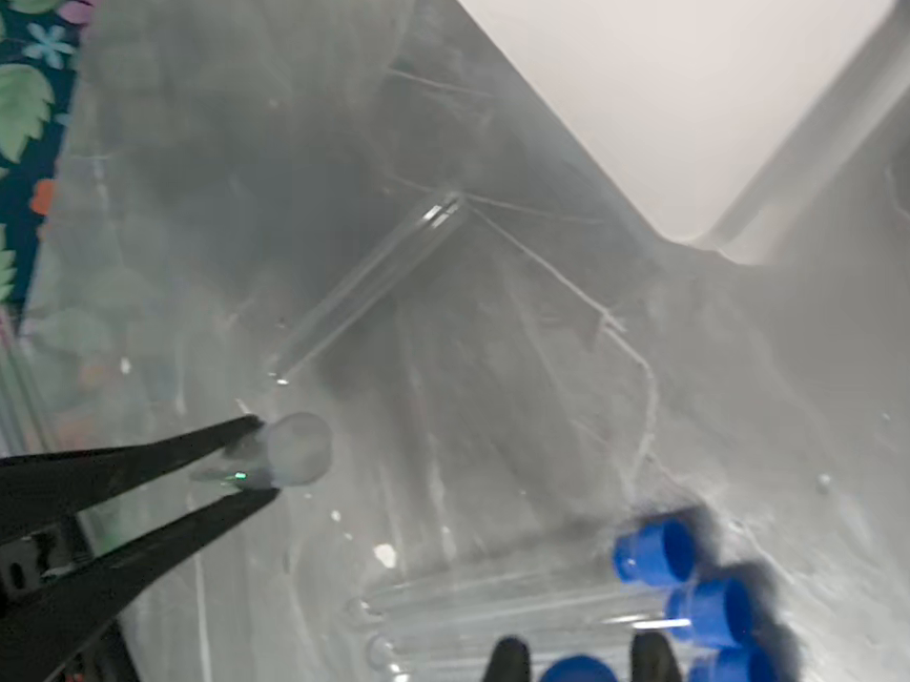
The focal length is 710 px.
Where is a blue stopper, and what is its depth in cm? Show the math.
Location: (649, 555)
Endpoints: (613, 552), (696, 552)
Size in the image = 696 - 613 = 83 px
True size ≈ 2.3 cm
Depth = focal length × true size / size in the image = 710 × 2.3 / 83 = 19.7 cm
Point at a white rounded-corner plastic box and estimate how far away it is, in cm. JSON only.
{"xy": [712, 20], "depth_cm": 14.4}
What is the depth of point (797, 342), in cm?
18.3
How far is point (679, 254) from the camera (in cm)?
20.6
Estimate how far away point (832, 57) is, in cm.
12.9
